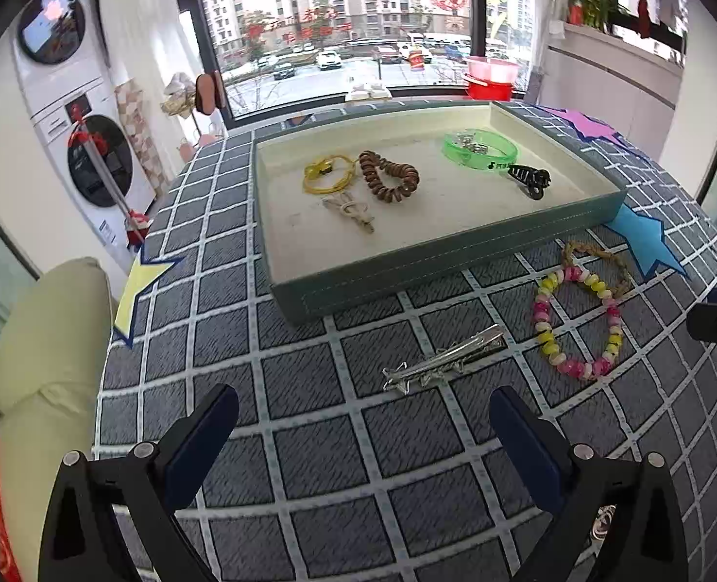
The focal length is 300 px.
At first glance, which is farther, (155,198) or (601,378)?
(155,198)

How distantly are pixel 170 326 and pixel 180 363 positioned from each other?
32 mm

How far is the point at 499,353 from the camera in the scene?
0.451ft

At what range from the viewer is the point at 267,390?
13.9cm

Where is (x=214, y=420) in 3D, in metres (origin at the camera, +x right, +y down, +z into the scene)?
(-0.048, 0.042, 0.084)

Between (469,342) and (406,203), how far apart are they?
12.0 cm

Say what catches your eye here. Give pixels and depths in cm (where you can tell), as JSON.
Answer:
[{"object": "green bangle", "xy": [481, 149]}, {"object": "grey tablecloth", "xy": [311, 435], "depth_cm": 12.3}, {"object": "brown coiled band", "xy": [389, 182]}, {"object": "shallow green tray", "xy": [437, 265], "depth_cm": 15.8}, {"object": "pink-and-yellow bead bracelet", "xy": [578, 323]}, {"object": "pale small clip", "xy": [349, 210], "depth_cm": 21.1}]

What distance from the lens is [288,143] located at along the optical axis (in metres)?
0.272

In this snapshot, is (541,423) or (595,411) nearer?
(541,423)

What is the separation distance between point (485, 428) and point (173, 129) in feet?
6.473

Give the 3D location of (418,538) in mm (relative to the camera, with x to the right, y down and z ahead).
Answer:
(24, 100, 89)

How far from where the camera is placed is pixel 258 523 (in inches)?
3.82

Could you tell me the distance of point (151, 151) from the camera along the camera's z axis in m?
1.321

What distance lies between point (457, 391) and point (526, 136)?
301 millimetres

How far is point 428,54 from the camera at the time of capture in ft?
4.950

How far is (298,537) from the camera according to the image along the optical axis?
3.66 inches

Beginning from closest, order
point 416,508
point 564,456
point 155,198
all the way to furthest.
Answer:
1. point 564,456
2. point 416,508
3. point 155,198

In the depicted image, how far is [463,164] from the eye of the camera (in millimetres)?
244
